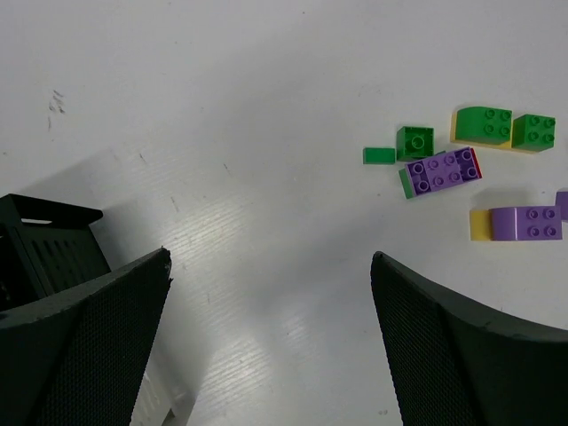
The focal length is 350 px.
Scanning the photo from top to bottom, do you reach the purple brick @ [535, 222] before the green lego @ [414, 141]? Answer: no
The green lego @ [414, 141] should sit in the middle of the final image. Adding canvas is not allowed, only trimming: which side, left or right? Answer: left
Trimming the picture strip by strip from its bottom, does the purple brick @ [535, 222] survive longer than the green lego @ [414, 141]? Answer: no
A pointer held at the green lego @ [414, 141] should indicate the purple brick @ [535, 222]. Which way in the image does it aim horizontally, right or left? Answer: right
